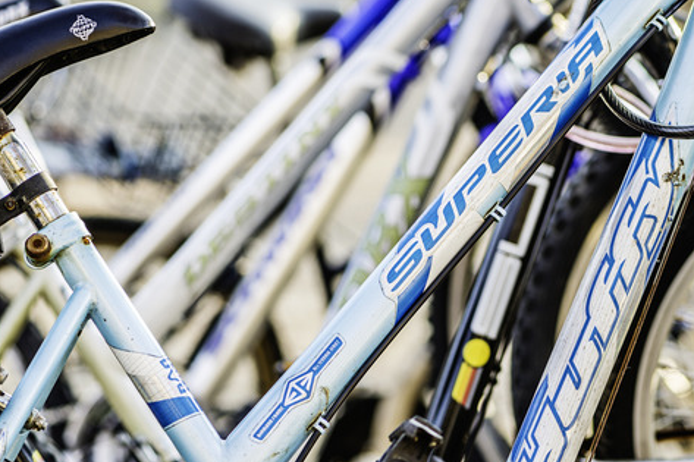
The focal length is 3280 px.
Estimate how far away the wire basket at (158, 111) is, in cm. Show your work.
Opposite edges: (57, 178), (263, 79)
Physical size ≈ 24.3 cm
Size in pixels = √((263 − 57)² + (178 − 79)²) = 229 px
Distance from the camera = focal length × physical size / size in pixels = 3280 × 24.3 / 229 = 348.1 cm
